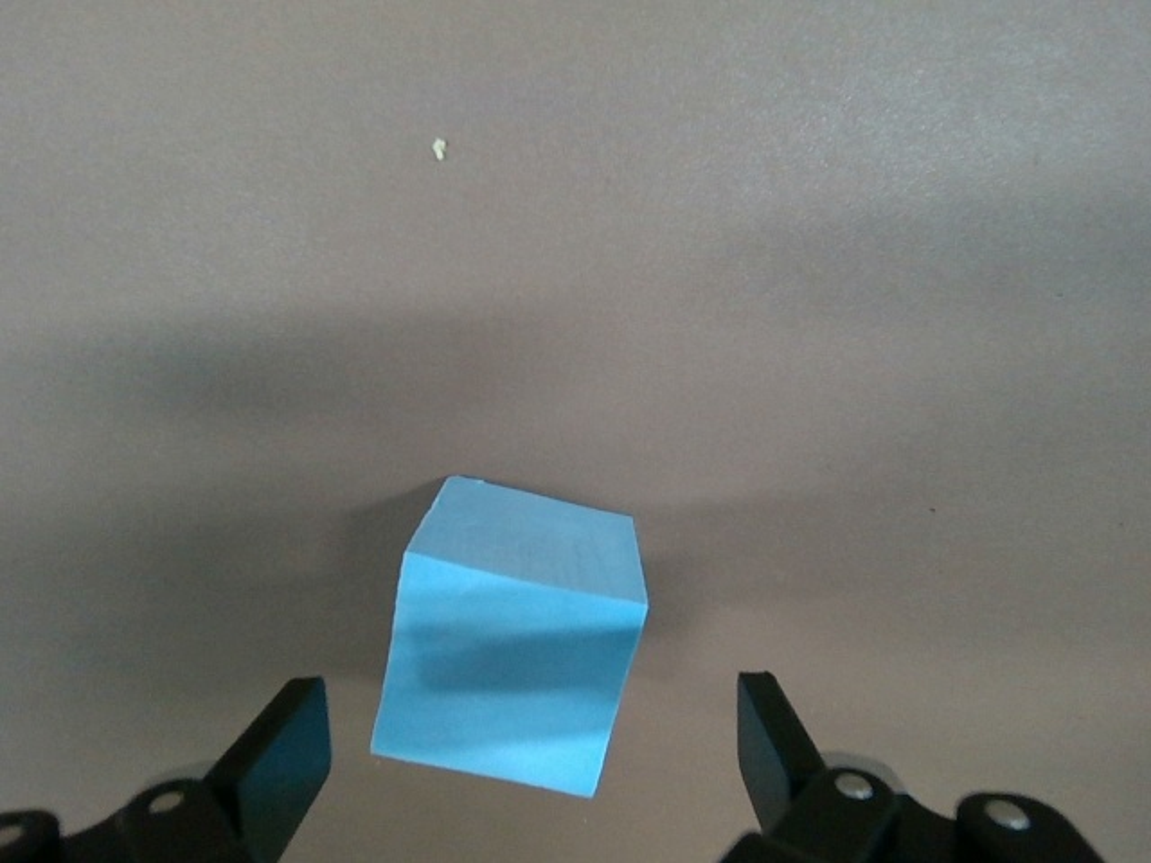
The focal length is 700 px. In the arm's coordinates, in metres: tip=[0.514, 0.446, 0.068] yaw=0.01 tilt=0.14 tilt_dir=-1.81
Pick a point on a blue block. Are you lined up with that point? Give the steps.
Blue block: pixel (513, 633)
Where the gripper would land: (535, 675)
Error right in the image ≈ -0.005 m
Error up in the image ≈ 0.012 m
Image right, in the arm's axes = (cos(yaw), sin(yaw)) = (cos(0.01), sin(0.01)) = (1.000, 0.010)
Image up, in the arm's axes = (-sin(yaw), cos(yaw)) = (-0.010, 1.000)
Move = error right × image right + error up × image up = -0.005 × (1.000, 0.010) + 0.012 × (-0.010, 1.000) = (-0.005, 0.012) m
Target = tip + move = (0.514, 0.446) + (-0.005, 0.012) = (0.509, 0.458) m
Distance to move = √((-0.005)² + 0.012²) = 0.013 m
Lined up (within 0.02 m)? 0.013 < 0.02, so yes
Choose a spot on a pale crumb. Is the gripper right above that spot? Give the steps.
Pale crumb: pixel (437, 150)
Where the gripper would land: (535, 675)
Error right in the image ≈ -0.029 m
Error up in the image ≈ 0.128 m
Image right, in the arm's axes = (cos(yaw), sin(yaw)) = (cos(0.01), sin(0.01)) = (1.000, 0.010)
Image up, in the arm's axes = (-sin(yaw), cos(yaw)) = (-0.010, 1.000)
Move = error right × image right + error up × image up = -0.029 × (1.000, 0.010) + 0.128 × (-0.010, 1.000) = (-0.030, 0.128) m
Target = tip + move = (0.514, 0.446) + (-0.030, 0.128) = (0.484, 0.574) m
Distance to move = √((-0.030)² + 0.128²) = 0.131 m
Lined up (within 0.02 m)? 0.131 ≥ 0.02, so no
